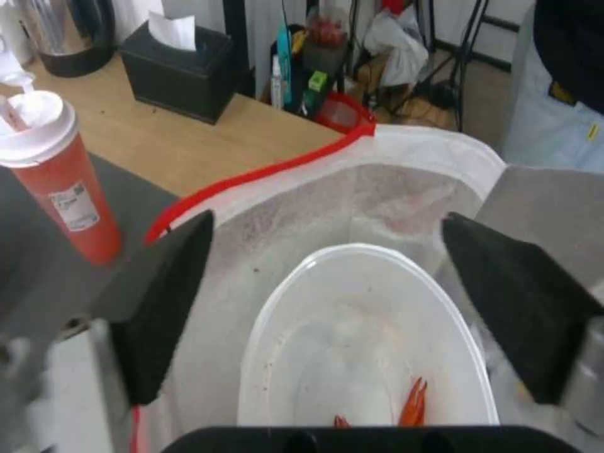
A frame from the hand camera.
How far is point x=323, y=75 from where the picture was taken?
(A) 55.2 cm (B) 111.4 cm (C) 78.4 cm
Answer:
B
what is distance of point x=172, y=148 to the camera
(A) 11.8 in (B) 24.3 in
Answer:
B
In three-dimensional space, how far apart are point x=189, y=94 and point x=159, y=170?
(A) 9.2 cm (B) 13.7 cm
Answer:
B
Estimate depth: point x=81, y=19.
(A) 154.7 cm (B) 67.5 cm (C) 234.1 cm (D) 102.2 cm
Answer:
B
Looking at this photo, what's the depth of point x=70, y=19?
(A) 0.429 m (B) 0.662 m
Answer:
B
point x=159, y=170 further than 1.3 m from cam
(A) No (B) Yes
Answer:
A
